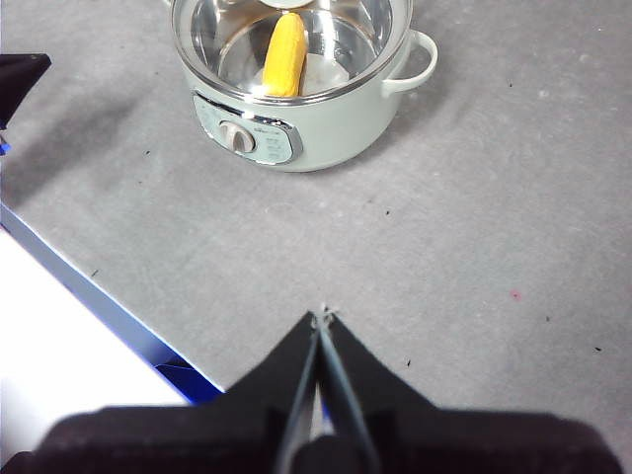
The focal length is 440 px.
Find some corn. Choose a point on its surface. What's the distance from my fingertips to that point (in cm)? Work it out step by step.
Where the fingertips would meet: at (323, 321), depth: about 13.4 cm
Corn: at (285, 54), depth: about 49.4 cm
Ahead = object depth - fingertip depth = 49.4 - 13.4 = 36.0 cm
Right of the fingertips: about -4.2 cm
Down from the fingertips: about -22.6 cm
Straight-line distance = sqrt(ahead^2 + right^2 + down^2) = sqrt(36.0^2 + (-4.2)^2 + (-22.6)^2) = 42.7 cm
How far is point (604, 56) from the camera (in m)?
0.58
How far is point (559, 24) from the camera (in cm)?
60.1
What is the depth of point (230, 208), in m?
0.51
